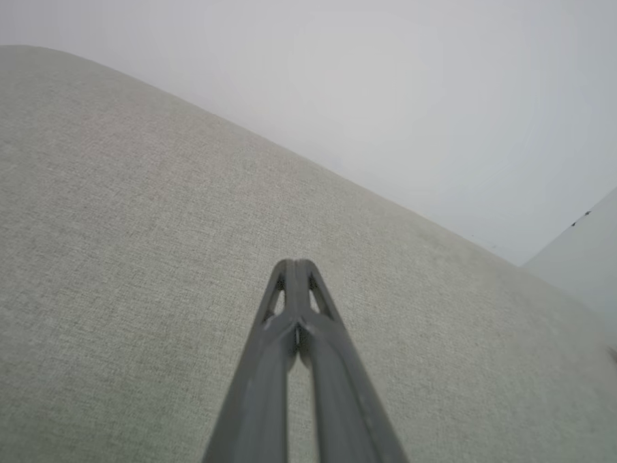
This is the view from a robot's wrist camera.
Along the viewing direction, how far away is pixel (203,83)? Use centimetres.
56.6 cm
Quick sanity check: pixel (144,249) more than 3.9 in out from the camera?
yes
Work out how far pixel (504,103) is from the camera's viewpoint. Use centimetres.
60.4 cm
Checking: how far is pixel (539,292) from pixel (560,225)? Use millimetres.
363 mm
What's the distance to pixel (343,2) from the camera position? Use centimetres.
50.2 cm
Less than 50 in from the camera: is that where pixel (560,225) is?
yes
